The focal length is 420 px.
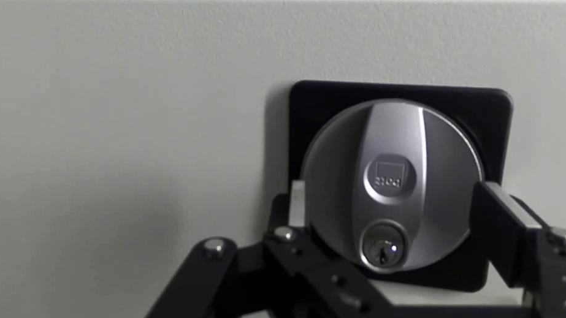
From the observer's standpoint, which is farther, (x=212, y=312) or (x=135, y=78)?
(x=135, y=78)

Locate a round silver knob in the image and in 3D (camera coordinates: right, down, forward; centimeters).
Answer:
[392, 133], at (4.5, -1.0, 17.0)

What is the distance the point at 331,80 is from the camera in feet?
0.604

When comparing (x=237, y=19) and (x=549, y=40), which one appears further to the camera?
(x=237, y=19)

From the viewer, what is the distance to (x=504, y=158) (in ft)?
0.554

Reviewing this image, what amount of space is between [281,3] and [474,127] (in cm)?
9.8

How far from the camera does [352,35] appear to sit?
0.178 meters

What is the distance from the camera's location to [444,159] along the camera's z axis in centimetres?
17.1

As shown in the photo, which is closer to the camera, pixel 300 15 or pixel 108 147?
pixel 300 15

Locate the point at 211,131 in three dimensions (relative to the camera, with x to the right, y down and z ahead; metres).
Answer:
(-0.034, -0.013, 0.203)

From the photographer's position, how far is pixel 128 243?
23.0cm

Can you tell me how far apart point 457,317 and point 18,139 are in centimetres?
23.4

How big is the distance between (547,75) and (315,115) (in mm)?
96

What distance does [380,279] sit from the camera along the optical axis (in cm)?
19.6

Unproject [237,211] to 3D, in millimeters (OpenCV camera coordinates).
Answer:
(-22, 26, 209)

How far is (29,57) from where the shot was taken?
0.718ft

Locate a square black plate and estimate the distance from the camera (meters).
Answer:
(316, 100), 0.184 meters

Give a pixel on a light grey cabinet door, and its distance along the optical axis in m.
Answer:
(76,114), 0.220 m

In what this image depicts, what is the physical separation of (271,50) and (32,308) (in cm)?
21.0

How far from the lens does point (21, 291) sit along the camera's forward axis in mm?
258
